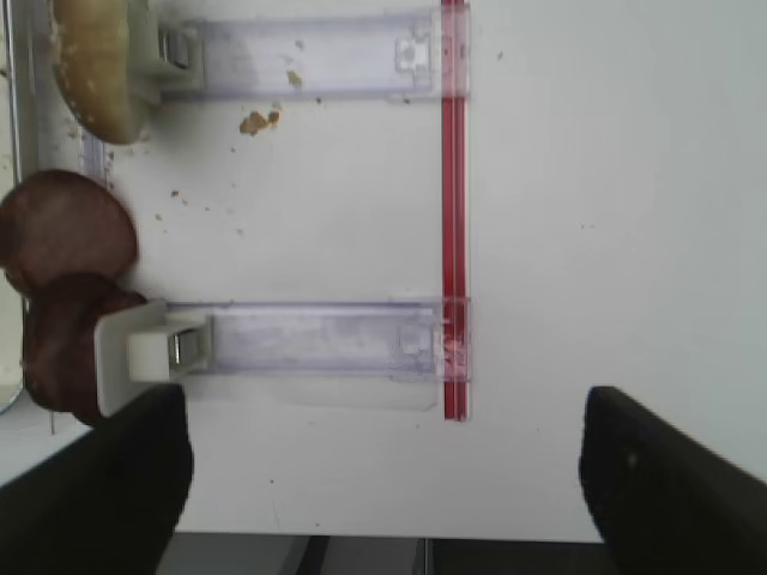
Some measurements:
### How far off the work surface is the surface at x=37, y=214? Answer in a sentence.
It's 3.9 centimeters up.

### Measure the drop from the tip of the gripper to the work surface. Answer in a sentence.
The drop is 14.7 centimeters.

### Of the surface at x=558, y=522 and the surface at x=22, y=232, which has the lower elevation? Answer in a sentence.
The surface at x=558, y=522 is lower.

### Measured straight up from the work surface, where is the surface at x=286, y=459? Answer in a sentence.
Its height is 0.0 centimeters.

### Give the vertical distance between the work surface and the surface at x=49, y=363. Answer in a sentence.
It's 5.4 centimeters up.

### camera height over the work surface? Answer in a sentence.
It's 26.3 centimeters up.

